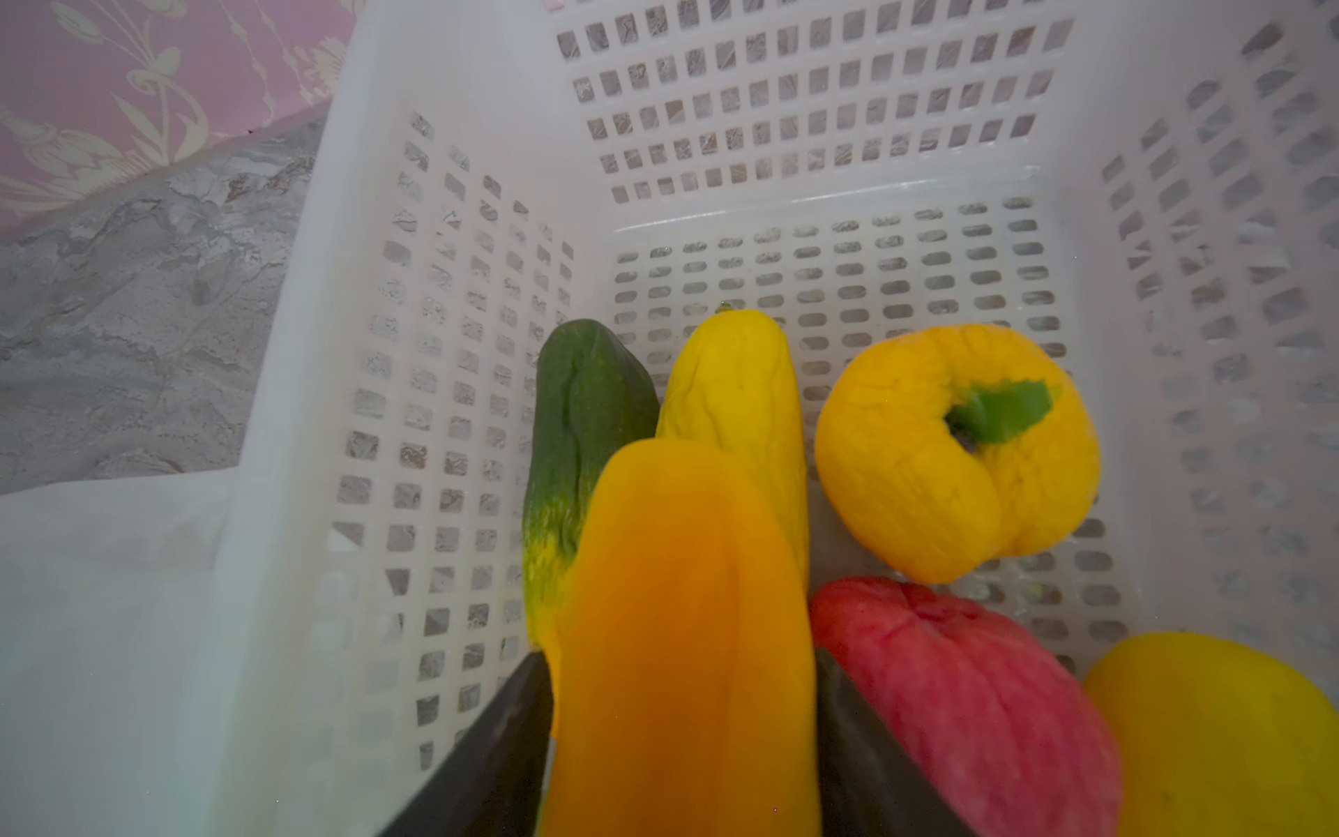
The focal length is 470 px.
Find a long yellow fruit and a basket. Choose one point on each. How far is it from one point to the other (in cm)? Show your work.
Long yellow fruit: at (685, 734), depth ≈ 7.2 cm
Basket: at (1062, 169), depth ≈ 17.5 cm
Gap in the image plane ≈ 19.3 cm
Depth gap = 17.5 - 7.2 = 10.3 cm
Total distance = √(gap in the image plane² + depth gap²) = √(19.3² + 10.3²) = 21.9 cm
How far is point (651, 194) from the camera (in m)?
0.203
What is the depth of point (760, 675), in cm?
7.6
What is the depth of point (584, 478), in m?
0.134
